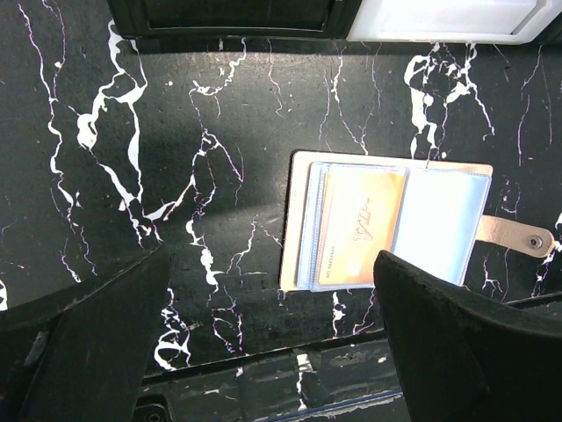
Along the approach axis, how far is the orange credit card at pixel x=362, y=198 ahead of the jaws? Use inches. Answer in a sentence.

To be level with the orange credit card at pixel x=362, y=198, the gripper must still advance 3.3 in.

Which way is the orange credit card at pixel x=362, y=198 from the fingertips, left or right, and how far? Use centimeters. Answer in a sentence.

To be in line with the orange credit card at pixel x=362, y=198, the fingertips should slide 6.2 cm to the right.

